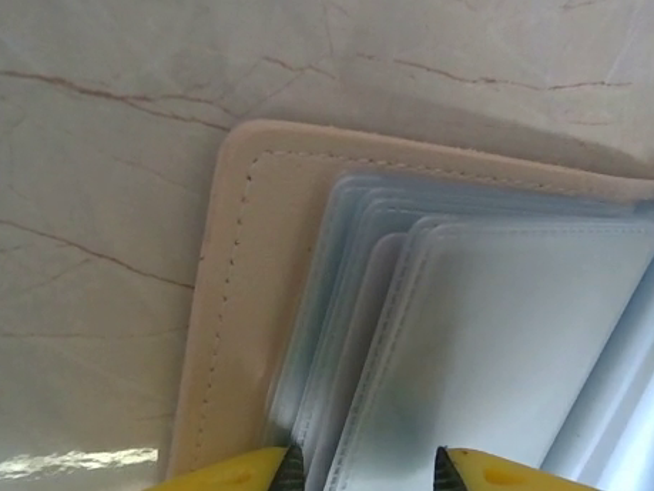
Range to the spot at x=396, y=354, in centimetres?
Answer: 8.9 centimetres
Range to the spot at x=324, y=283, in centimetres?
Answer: 8.4 centimetres
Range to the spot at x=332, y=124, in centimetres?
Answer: 7.5 centimetres
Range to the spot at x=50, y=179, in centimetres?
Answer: 6.6 centimetres
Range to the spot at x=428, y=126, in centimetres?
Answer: 8.0 centimetres
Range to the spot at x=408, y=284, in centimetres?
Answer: 8.4 centimetres
